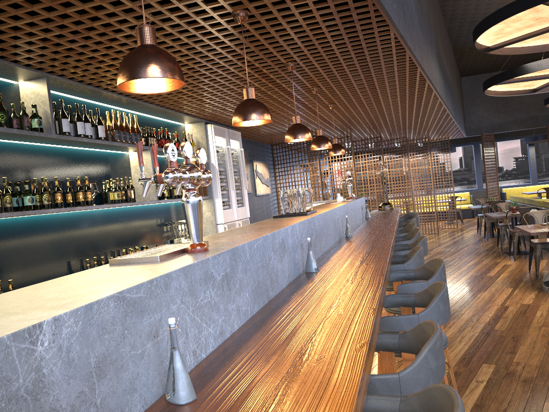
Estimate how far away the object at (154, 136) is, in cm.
527.5
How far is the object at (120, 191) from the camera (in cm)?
467.6
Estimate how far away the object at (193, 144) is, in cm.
641.0
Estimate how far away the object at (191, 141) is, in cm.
631.9
